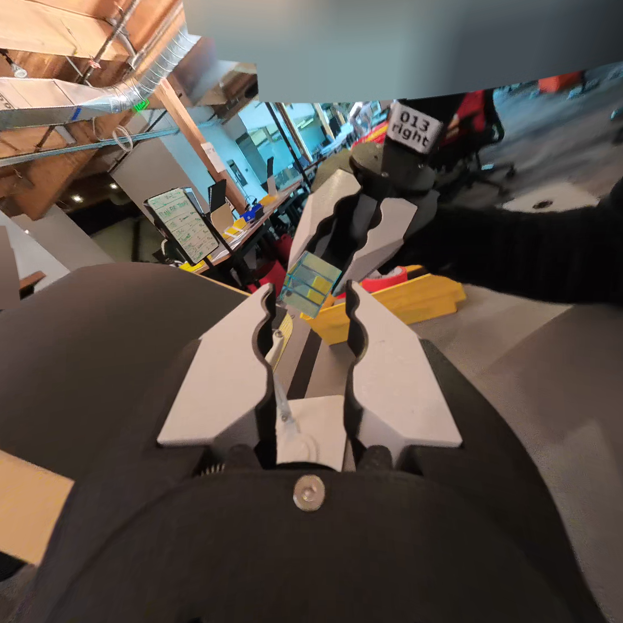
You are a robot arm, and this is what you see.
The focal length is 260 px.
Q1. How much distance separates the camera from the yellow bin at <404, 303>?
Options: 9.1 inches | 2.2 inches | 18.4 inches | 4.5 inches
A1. 18.4 inches

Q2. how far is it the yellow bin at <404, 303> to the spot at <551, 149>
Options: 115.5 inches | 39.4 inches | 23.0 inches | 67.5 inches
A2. 115.5 inches

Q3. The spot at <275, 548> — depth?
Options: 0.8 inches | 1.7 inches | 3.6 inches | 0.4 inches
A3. 1.7 inches

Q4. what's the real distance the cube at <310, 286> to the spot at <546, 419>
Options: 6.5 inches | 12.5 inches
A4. 12.5 inches

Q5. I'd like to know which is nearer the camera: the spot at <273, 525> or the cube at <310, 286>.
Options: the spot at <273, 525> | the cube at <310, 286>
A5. the spot at <273, 525>

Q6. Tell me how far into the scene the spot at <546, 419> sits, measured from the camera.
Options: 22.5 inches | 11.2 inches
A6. 11.2 inches

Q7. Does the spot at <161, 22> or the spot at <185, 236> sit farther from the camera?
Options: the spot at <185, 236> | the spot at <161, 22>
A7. the spot at <161, 22>

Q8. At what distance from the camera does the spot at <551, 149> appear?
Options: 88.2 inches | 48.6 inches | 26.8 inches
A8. 88.2 inches

